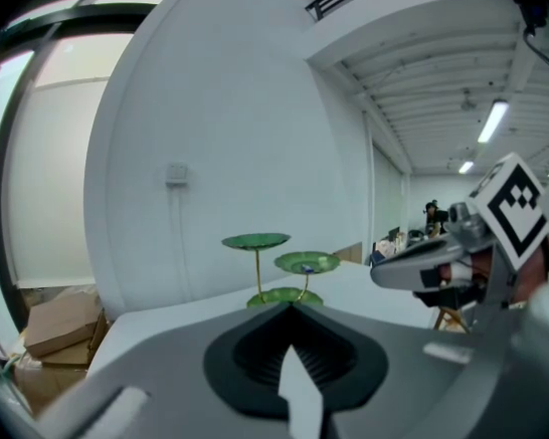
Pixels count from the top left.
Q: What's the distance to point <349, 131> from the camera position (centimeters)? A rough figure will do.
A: 137 centimeters
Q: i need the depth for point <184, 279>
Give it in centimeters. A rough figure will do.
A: 57 centimeters
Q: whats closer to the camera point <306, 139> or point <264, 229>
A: point <264, 229>
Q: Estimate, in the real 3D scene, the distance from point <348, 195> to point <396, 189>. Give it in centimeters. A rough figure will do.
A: 341 centimeters
